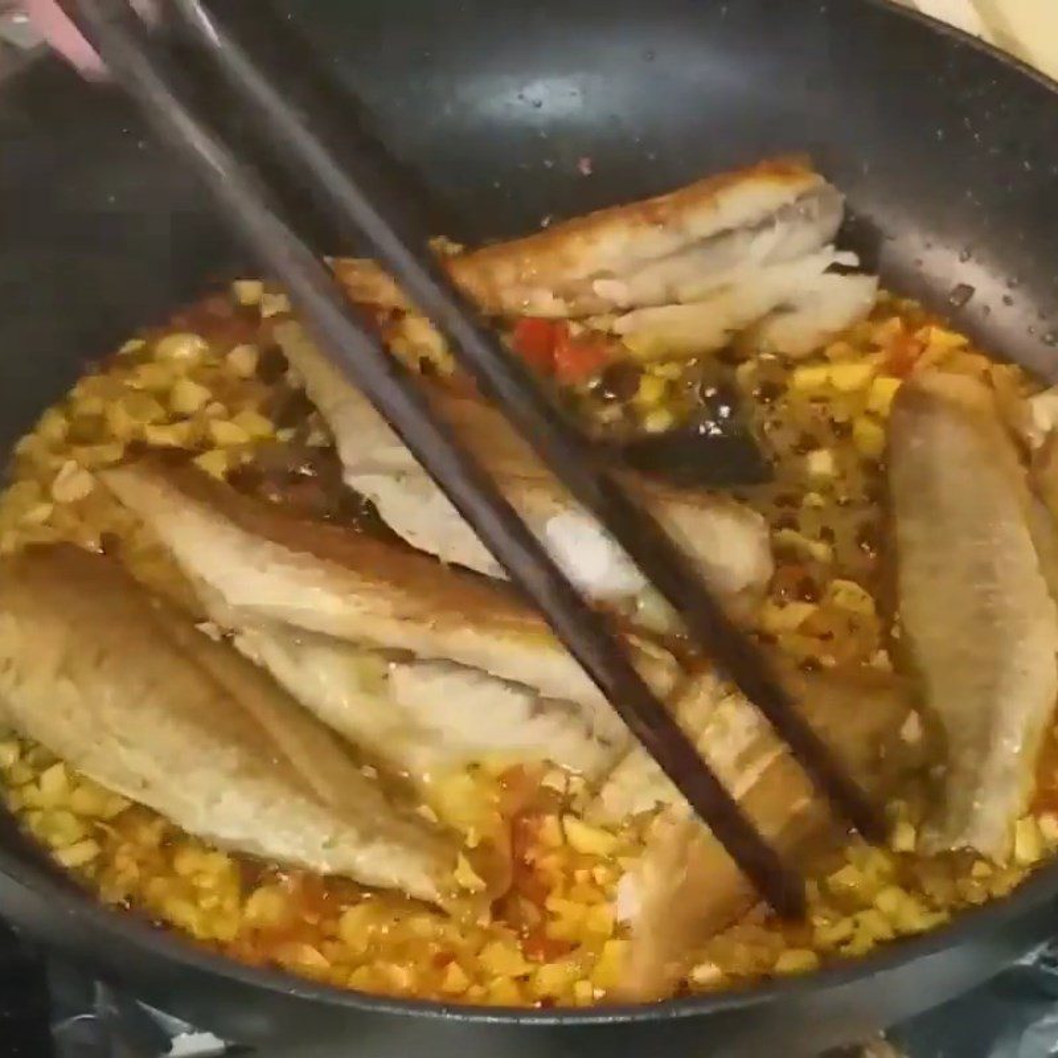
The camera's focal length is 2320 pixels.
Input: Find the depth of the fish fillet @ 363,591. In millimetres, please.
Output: 499 millimetres
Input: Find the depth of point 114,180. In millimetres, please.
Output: 608 millimetres
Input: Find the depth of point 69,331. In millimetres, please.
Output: 601 millimetres
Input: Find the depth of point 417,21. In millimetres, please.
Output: 632 millimetres
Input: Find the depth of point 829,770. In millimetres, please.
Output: 486 millimetres
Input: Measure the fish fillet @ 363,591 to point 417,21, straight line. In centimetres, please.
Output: 20.2 centimetres
